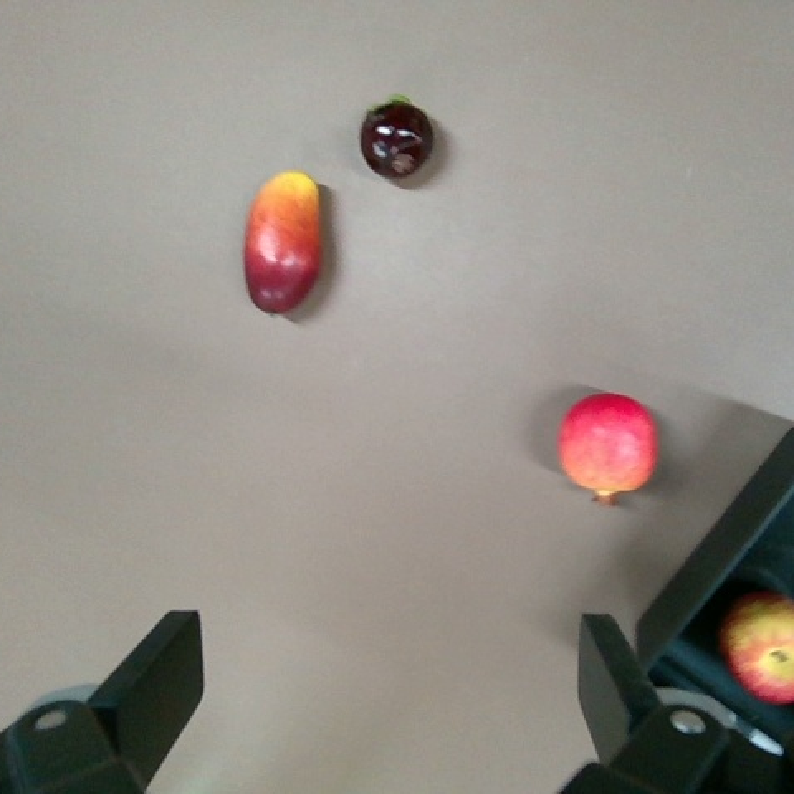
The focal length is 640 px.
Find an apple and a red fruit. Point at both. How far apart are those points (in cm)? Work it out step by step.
Apple: at (773, 644), depth ≈ 45.9 cm
Red fruit: at (607, 442), depth ≈ 46.8 cm
Difference across the image ≈ 18.7 cm
Depth difference = 46.8 − 45.9 = 0.9 cm
Straight-line distance = √(difference across the image² + depth difference²) = √(18.7² + 0.9²) = 18.7 cm
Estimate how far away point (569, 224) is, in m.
0.530
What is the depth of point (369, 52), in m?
0.555
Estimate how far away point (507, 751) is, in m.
0.581
